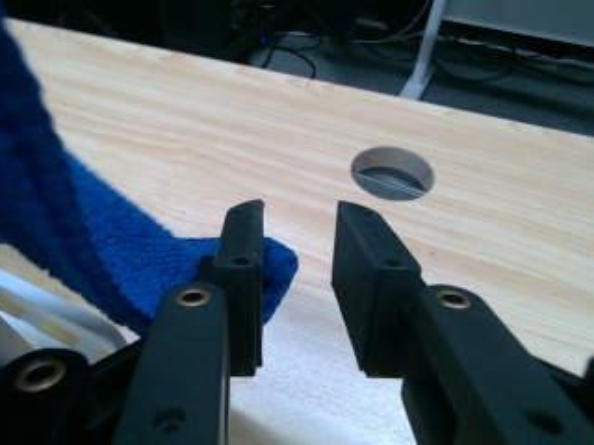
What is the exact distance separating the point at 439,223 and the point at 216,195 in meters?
0.128

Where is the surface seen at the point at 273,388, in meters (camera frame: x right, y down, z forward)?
(-0.010, 0.068, 0.165)

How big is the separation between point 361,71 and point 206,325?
167.4 cm

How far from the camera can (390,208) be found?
0.235m

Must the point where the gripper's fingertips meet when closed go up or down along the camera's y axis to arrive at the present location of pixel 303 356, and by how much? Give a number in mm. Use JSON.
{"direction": "down", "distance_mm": 52}

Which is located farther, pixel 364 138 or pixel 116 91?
pixel 116 91

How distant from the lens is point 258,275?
0.254ft

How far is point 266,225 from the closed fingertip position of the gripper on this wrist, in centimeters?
11.2

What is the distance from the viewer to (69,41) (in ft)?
1.215

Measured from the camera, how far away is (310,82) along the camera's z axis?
324 millimetres

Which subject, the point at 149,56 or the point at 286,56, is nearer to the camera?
the point at 149,56

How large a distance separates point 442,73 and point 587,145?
4.838 feet

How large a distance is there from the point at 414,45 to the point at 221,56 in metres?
0.837

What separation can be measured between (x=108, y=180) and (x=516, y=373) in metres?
0.244

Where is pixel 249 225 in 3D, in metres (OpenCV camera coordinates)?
(-0.011, 0.001, 0.091)

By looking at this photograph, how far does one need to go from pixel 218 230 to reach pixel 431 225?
0.384 ft

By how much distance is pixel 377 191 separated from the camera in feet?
0.813

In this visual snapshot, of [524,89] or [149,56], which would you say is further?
[524,89]

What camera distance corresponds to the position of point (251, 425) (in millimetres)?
156

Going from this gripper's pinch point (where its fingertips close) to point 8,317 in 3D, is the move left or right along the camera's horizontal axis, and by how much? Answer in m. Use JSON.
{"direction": "left", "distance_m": 0.127}

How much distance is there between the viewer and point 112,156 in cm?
26.0

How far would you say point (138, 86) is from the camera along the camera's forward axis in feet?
1.045

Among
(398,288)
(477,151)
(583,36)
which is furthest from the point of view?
(583,36)

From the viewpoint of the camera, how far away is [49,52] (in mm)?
357

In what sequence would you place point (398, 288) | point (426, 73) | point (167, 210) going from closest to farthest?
point (398, 288) → point (167, 210) → point (426, 73)

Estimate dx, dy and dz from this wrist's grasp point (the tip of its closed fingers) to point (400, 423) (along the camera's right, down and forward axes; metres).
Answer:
(0.039, 0.071, 0.046)

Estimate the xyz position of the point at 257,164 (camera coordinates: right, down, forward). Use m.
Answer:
(-0.026, -0.038, 0.258)
